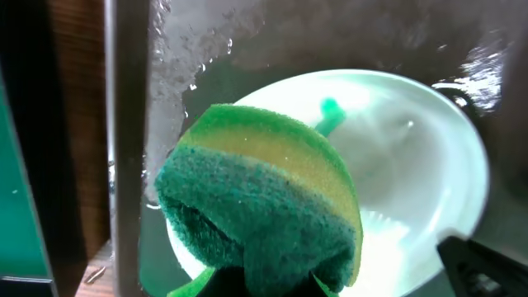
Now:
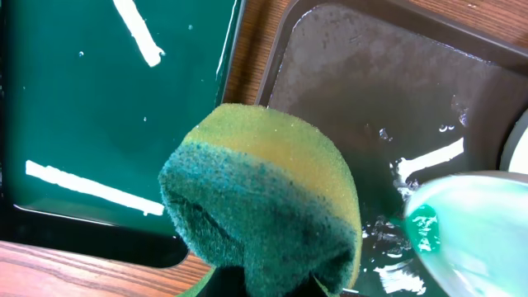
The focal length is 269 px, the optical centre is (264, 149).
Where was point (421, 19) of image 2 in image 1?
out of view
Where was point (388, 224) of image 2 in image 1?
hidden
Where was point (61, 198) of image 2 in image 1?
out of view
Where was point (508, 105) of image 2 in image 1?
out of view
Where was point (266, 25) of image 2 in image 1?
out of view
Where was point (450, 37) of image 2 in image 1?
out of view
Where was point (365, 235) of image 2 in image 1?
hidden
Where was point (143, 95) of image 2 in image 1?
out of view
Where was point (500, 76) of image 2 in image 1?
out of view
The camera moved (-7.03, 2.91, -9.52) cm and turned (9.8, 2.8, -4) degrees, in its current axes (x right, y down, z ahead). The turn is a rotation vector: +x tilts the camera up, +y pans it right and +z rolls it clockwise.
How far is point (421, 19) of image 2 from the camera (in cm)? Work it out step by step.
In image 1: out of view, so can't triangulate
Depth ≈ 21.4 cm
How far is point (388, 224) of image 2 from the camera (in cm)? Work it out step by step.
In image 1: hidden, so can't triangulate
Depth ≈ 28.0 cm
